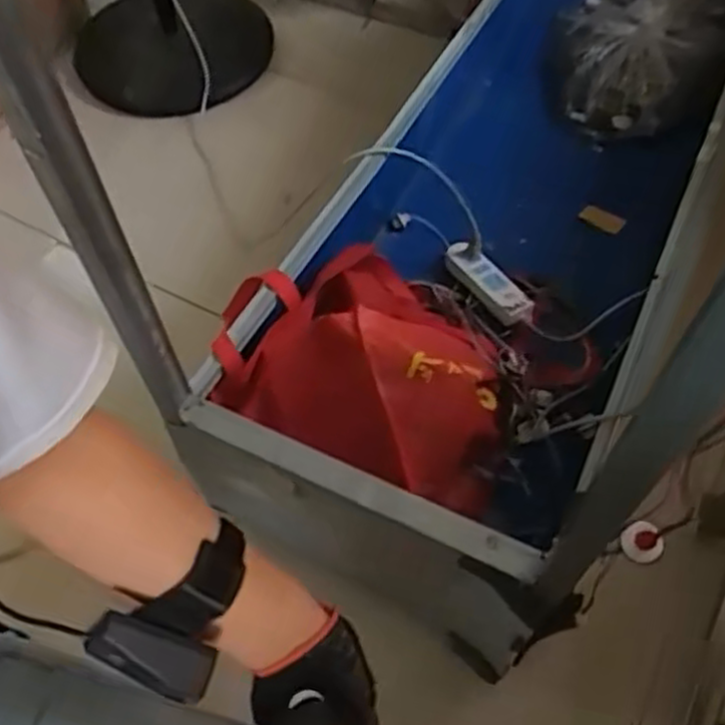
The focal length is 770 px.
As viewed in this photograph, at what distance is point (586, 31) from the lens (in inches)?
65.85

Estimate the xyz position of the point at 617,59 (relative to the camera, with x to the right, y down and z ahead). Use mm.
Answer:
(489, -581, 1481)

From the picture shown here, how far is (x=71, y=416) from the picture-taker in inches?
13.59

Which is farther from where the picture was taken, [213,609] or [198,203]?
[198,203]

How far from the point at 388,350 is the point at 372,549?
0.250 m

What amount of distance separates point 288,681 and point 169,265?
117.4 centimetres

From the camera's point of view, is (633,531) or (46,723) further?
(633,531)

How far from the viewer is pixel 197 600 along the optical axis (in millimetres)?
440

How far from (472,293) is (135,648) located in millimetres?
897

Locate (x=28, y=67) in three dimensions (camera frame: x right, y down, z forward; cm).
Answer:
(-19.2, -16.9, 44.5)

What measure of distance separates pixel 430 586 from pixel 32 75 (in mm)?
634

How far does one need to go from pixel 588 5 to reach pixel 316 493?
133.8 cm

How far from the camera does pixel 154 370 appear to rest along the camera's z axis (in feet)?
2.404

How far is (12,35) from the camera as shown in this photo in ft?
1.416

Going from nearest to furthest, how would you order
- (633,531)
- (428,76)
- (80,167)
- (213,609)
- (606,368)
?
(213,609) → (80,167) → (633,531) → (606,368) → (428,76)

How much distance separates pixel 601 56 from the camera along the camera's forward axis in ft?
4.887

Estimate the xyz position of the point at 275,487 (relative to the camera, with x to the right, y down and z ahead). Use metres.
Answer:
(-0.097, 0.139, 0.848)

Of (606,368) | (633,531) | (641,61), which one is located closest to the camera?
(633,531)

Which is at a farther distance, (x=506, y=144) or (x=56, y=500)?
(x=506, y=144)

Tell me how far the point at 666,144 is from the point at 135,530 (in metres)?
1.341

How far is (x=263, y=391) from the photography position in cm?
102.5

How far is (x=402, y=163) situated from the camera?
1220 millimetres

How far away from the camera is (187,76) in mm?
1690
